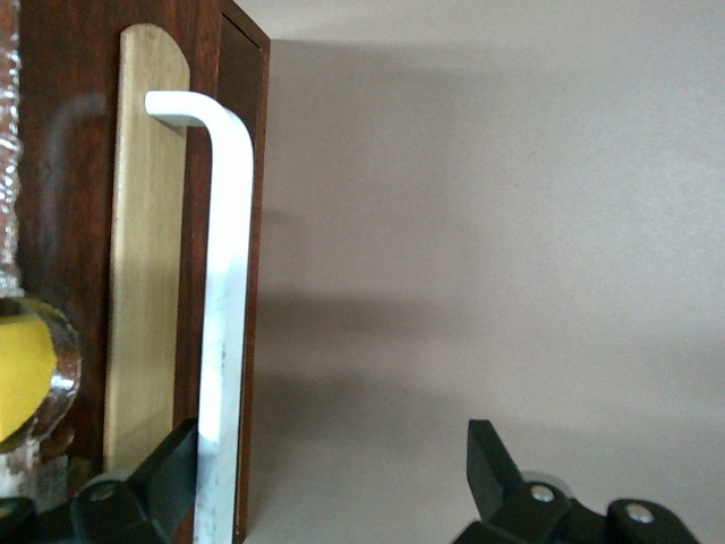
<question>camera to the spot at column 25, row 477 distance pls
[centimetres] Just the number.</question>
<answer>11.3</answer>
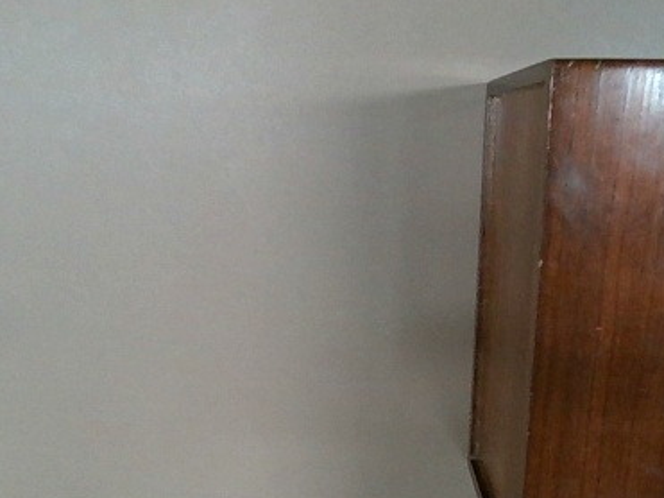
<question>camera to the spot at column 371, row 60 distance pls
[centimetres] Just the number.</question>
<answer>59.0</answer>
